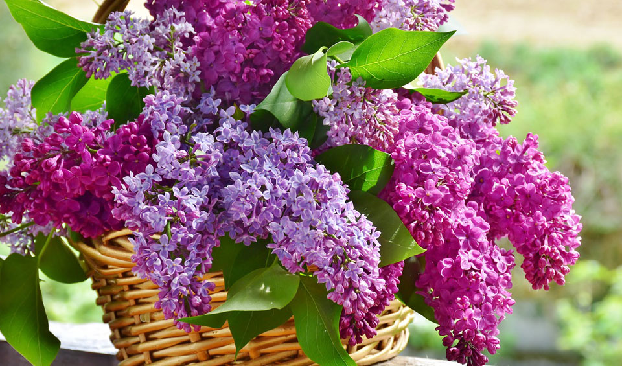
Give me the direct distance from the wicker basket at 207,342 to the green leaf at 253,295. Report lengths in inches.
It comes to 4.3 inches.
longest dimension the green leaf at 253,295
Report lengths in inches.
I'd put the green leaf at 253,295 at 3.1 inches.
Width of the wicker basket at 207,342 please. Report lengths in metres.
roughly 0.254 metres
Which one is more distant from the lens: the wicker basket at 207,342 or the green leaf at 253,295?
The wicker basket, it's more distant.
